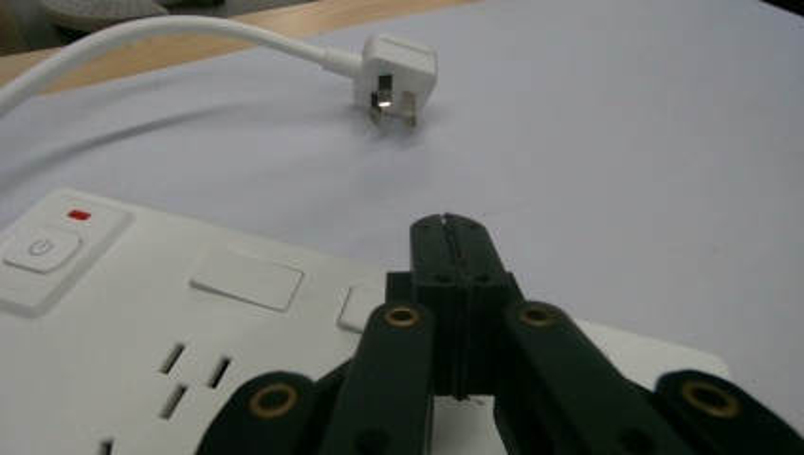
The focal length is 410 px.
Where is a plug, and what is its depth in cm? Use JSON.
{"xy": [395, 71], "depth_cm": 18.7}
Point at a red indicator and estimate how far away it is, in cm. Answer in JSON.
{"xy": [78, 215], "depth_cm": 12.5}
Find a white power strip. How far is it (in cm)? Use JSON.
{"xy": [160, 306], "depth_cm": 11.0}
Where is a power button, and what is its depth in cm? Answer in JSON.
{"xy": [42, 247], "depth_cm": 11.6}
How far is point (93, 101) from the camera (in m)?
0.205
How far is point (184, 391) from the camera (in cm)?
9.9
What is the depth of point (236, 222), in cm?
16.3
